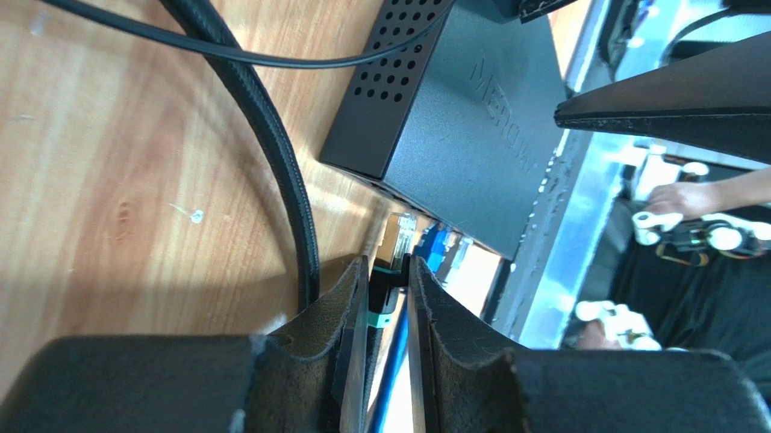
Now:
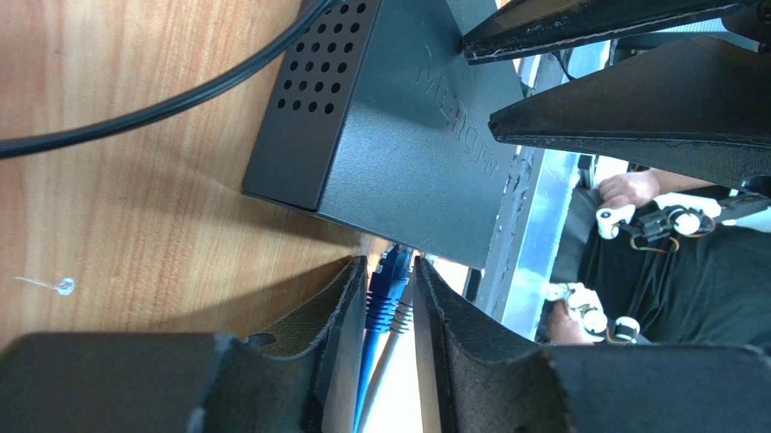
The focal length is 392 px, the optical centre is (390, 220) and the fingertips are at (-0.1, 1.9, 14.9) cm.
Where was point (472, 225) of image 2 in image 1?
[507, 214]
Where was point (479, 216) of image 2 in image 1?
[514, 206]
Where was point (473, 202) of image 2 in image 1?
[510, 193]
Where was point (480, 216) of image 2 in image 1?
[515, 207]
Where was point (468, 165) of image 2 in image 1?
[508, 159]
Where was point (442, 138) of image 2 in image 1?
[487, 132]
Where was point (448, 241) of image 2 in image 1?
[484, 225]
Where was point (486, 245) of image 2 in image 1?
[518, 239]
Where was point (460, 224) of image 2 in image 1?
[496, 211]
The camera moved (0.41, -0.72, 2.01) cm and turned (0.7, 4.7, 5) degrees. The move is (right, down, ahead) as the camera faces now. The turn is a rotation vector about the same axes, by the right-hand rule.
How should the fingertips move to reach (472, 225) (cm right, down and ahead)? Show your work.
In image 1: (507, 214)
Lens distortion: small
With the camera's turn undone = (507, 214) rotated by (-0.7, -4.7, -5) degrees = (472, 210)
Disparity in y = 210 - 225 = -15 px
Pixels from centre = 210 - 220 = -10 px
Depth = (focal length * move down - pixels from centre * move ahead) / disparity = (392 * (-0.72) - (-10) * 2.01) / (-15) = (-282.24 - (-20.1)) / (-15) = -262.14 / (-15) = 17.5 cm
Right of the camera = (x - centre x) * depth / focal length = (472 - 390) * 17.5 / 392 = 3.7 cm
Down from the camera = (y - centre y) * depth / focal length = (225 - 220) * 17.5 / 392 = 0.2 cm
From the fingertips = (right, down, depth) - fingertips = (3.7, 0.2, 17.5) - (-0.1, 1.9, 14.9) = (3.8, -1.7, 2.6) cm
Would closing now pinch that exact spot? no
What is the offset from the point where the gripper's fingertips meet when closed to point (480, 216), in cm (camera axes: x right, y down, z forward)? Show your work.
In image 1: (515, 207)
Lens distortion: small
With the camera's turn undone = (515, 207) rotated by (-0.7, -4.7, -5) degrees = (479, 203)
Disparity in y = 203 - 216 = -13 px
Pixels from centre = 203 - 220 = -17 px
Depth = (focal length * move down - pixels from centre * move ahead) / disparity = (392 * (-0.72) - (-17) * 2.01) / (-13) = (-282.24 - (-34.17)) / (-13) = -248.07 / (-13) = 19.1 cm
Right of the camera = (x - centre x) * depth / focal length = (480 - 390) * 19.1 / 392 = 4.4 cm
Down from the camera = (y - centre y) * depth / focal length = (216 - 220) * 19.1 / 392 = -0.2 cm
From the fingertips = (right, down, depth) - fingertips = (4.4, -0.2, 19.1) - (-0.1, 1.9, 14.9) = (4.5, -2.1, 4.2) cm
Would closing now pinch that exact spot? no
